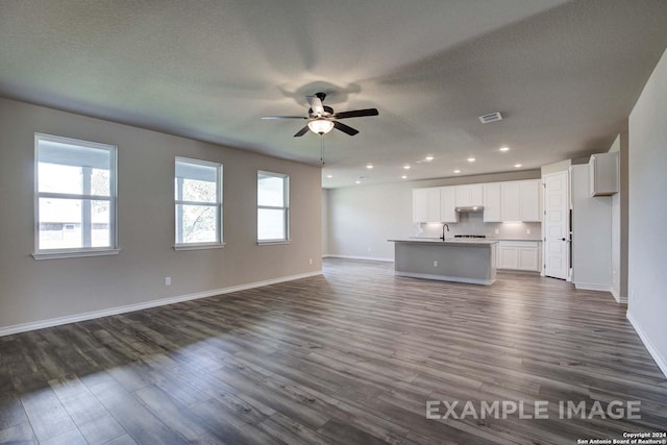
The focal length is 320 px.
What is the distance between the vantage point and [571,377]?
8.33 ft

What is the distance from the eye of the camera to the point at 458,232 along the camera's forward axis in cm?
942

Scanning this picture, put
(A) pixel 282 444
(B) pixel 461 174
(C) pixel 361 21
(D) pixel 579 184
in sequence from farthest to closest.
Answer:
(B) pixel 461 174
(D) pixel 579 184
(C) pixel 361 21
(A) pixel 282 444

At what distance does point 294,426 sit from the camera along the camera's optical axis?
6.40 ft

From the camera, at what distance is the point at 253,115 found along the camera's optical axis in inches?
165

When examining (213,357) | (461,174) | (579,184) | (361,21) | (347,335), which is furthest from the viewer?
(461,174)

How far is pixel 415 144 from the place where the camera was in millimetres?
5672

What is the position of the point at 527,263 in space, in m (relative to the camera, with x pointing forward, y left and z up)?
(7.97, -4.88, -1.02)

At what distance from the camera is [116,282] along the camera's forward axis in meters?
4.50

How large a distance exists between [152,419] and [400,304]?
360cm

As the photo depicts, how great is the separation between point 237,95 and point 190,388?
290 cm

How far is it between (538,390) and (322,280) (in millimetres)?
5019

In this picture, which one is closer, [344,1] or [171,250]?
[344,1]

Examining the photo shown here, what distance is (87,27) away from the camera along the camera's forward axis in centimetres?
234

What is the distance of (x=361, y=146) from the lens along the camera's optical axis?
5840 millimetres

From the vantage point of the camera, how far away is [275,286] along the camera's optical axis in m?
6.51

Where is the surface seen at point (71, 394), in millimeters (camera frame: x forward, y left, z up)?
(2350, 1941, -1274)

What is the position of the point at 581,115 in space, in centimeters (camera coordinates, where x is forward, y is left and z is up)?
(413, -322, 140)

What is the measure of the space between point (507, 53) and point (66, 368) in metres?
4.66

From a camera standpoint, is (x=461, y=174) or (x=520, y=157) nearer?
(x=520, y=157)

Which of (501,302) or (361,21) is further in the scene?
(501,302)

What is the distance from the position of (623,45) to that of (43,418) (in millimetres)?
5006

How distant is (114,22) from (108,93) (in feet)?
4.89
